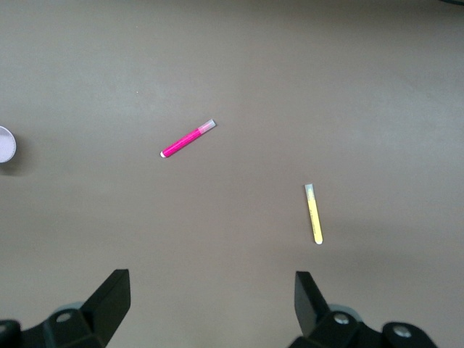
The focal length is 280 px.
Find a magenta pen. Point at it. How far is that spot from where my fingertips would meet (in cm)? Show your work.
Where the fingertips would meet: at (215, 277), depth ~ 16.4 cm
Magenta pen: at (187, 140), depth ~ 60.0 cm
Forward = object depth - fingertip depth = 60.0 - 16.4 = 43.6 cm
Right of the fingertips ~ -8.8 cm
Down from the fingertips ~ -13.4 cm
Distance = sqrt(forward**2 + right**2 + down**2) = sqrt(43.6**2 + (-8.8)**2 + (-13.4)**2) = 46.5 cm
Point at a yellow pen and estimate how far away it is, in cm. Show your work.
Pixel: (314, 214)
Edges: (308, 184), (319, 244)
Size in the image = sqrt((319 - 308)**2 + (244 - 184)**2) = 61 px
Physical size ~ 13.3 cm
Distance from the camera = focal length * physical size / size in the image = 280 * 13.3 / 61 = 61.0 cm
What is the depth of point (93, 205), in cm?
62.9
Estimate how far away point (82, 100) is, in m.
0.61
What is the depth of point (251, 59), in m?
0.58
